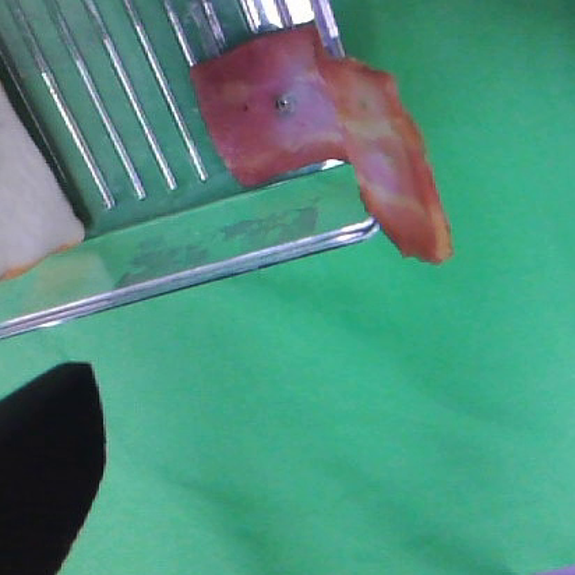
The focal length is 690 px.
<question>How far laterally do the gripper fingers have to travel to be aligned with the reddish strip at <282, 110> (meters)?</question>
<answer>left: 0.028 meters</answer>
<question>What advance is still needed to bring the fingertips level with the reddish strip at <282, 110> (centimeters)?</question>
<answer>roughly 11.1 centimeters</answer>
